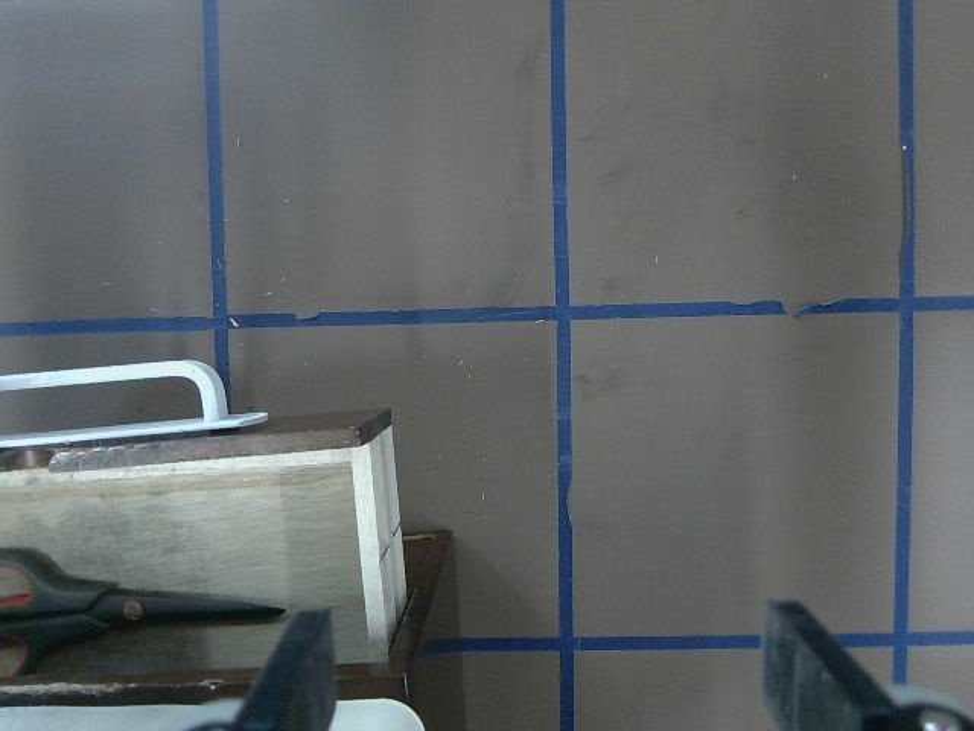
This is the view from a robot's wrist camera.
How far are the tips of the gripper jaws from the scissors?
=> About 0.348 m.
